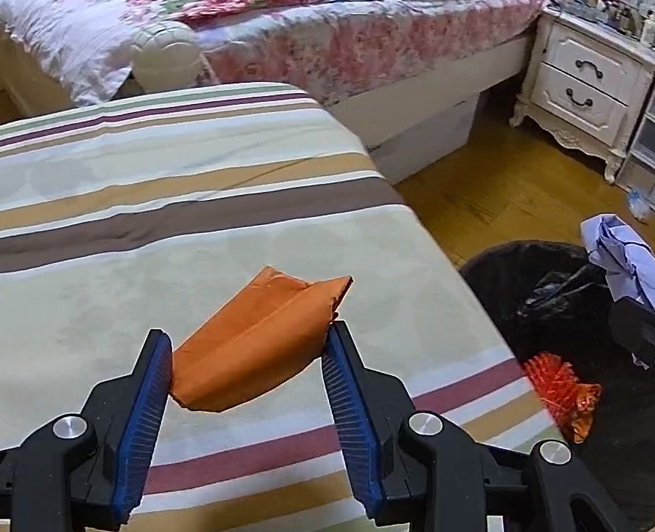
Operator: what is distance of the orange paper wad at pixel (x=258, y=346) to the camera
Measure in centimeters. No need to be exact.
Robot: It's 11 centimeters away.
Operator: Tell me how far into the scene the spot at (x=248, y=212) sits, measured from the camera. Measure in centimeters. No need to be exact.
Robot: Depth: 26 centimeters.
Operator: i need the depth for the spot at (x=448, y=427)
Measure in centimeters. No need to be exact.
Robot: It's about 8 centimeters away.
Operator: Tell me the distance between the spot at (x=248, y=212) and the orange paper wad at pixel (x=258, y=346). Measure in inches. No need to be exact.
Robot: My estimate is 6 inches.
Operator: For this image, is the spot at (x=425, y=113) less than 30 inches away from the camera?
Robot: Nope.
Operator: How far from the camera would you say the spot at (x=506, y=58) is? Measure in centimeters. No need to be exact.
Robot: 143 centimeters.
